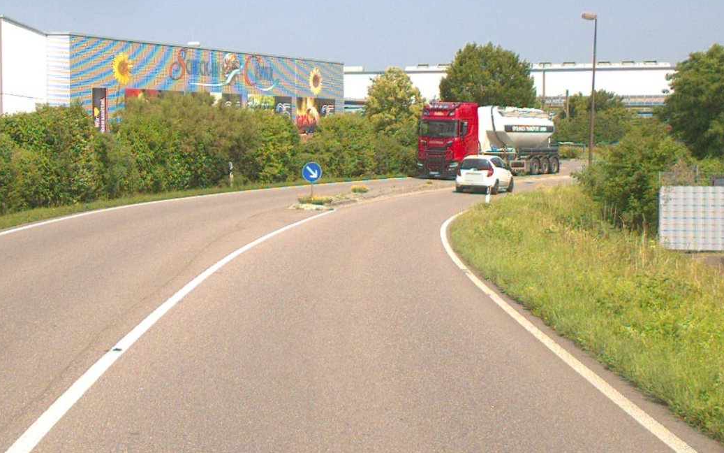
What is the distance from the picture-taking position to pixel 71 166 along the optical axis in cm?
2998

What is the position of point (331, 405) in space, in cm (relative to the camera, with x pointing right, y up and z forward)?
(-20, -109, 727)

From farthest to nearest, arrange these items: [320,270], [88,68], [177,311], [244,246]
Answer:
[88,68], [244,246], [320,270], [177,311]

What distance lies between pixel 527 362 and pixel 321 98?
227 ft

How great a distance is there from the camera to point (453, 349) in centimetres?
966

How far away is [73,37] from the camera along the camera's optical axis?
5491cm

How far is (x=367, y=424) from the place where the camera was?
6.76m

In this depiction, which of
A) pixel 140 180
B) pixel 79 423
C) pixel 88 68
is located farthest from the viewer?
pixel 88 68

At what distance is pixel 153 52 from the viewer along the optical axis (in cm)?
6096

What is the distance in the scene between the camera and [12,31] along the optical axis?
4833 centimetres

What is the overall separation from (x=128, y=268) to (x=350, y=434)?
9534 millimetres

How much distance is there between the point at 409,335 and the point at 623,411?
128 inches

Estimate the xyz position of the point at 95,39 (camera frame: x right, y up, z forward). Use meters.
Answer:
(-13.57, 9.09, 56.47)

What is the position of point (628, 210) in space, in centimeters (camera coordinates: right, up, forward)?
(925, 56, 4002)

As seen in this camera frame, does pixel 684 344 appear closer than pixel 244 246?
Yes

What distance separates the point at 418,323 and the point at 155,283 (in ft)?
13.1

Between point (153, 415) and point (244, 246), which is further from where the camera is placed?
point (244, 246)

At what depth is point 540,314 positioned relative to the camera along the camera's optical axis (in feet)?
39.9

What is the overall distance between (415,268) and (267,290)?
4.37 metres

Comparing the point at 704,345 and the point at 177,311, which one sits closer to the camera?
the point at 704,345

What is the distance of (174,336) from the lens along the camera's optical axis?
9.79m

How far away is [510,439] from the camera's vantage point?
654 cm

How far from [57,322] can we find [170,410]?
12.7 feet
